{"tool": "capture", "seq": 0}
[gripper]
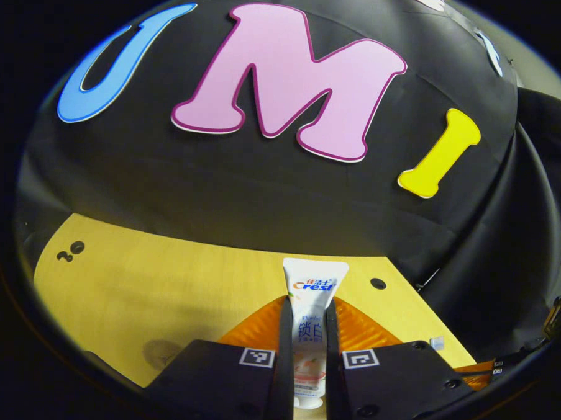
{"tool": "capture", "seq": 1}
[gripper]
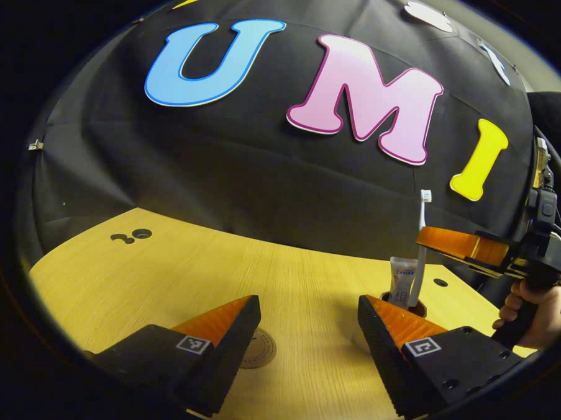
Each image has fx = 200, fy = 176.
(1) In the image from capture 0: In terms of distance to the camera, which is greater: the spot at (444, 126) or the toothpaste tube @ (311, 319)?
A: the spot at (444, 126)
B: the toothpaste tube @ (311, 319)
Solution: A: the spot at (444, 126)
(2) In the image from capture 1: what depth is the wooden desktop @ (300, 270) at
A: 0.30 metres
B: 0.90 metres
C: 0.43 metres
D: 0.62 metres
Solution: C: 0.43 metres
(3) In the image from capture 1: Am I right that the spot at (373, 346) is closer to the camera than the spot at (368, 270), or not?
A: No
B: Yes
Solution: B: Yes
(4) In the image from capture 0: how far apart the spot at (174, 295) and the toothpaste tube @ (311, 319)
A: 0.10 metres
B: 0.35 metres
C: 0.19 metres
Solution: B: 0.35 metres
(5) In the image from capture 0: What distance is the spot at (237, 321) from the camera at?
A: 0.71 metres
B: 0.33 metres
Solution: B: 0.33 metres
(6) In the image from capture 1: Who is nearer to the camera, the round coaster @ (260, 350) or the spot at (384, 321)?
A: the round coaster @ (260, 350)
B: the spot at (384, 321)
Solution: B: the spot at (384, 321)
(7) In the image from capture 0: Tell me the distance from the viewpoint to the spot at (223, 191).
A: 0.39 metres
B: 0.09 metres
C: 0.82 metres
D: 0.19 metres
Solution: A: 0.39 metres
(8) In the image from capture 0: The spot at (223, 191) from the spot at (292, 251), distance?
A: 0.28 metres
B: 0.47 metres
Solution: A: 0.28 metres
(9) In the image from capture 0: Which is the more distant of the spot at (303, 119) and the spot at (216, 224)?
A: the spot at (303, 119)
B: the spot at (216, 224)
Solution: B: the spot at (216, 224)
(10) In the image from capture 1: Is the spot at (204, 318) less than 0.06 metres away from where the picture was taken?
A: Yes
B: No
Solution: B: No
